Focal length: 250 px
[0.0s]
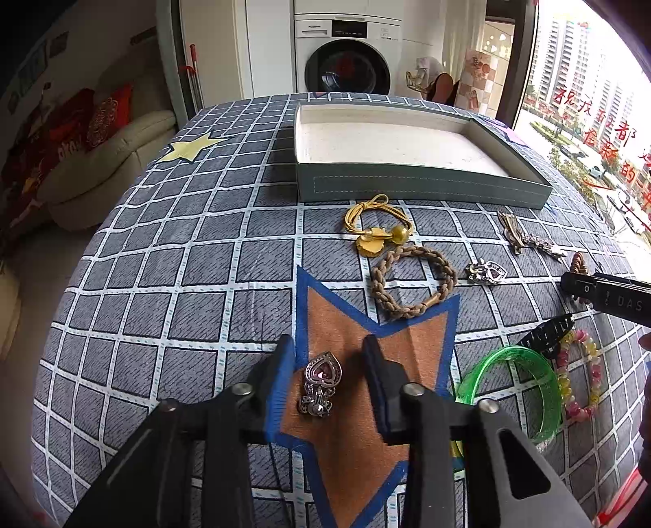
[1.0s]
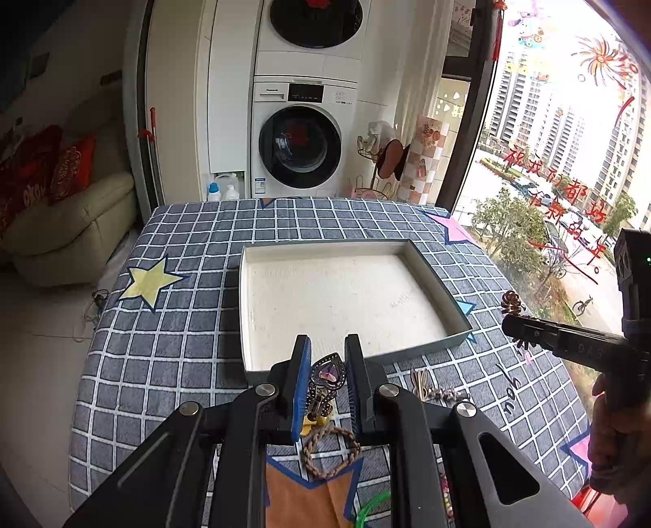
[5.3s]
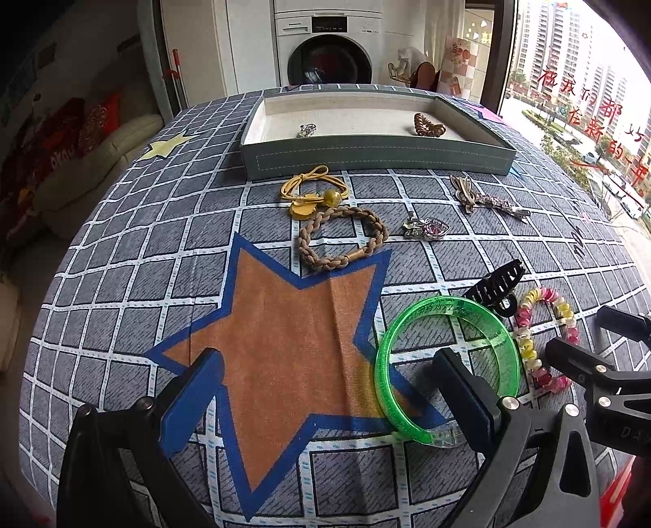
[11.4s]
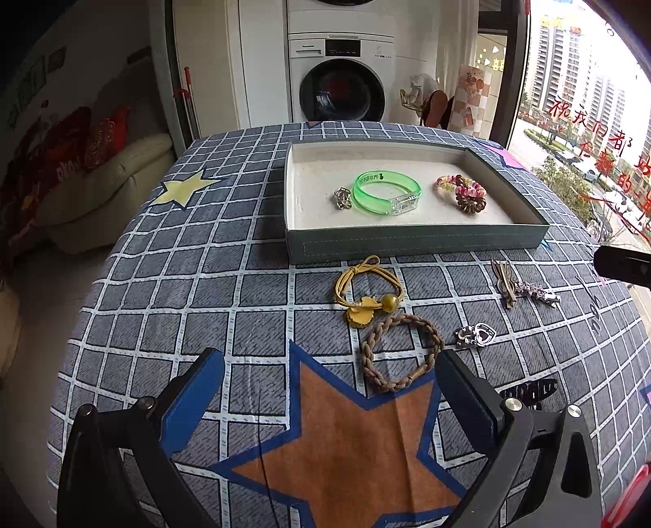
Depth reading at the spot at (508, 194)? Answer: About 26.2 centimeters.
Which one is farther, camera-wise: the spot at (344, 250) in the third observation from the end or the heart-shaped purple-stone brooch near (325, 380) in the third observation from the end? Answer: The spot at (344, 250) in the third observation from the end.
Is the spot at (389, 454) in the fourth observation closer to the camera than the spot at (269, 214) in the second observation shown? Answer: Yes.
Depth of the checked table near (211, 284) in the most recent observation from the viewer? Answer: About 19.5 centimeters.
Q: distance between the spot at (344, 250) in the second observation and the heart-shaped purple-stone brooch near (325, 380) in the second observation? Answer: About 32.0 centimeters.
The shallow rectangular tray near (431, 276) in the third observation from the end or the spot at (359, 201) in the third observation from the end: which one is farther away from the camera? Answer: The spot at (359, 201) in the third observation from the end.
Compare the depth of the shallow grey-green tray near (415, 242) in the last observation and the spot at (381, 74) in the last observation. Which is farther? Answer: The spot at (381, 74) in the last observation.
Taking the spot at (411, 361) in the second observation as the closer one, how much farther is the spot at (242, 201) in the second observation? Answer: About 24.0 centimeters.
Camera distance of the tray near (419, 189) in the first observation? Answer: About 19.7 centimeters.
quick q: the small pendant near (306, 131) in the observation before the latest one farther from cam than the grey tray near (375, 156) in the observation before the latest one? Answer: Yes.
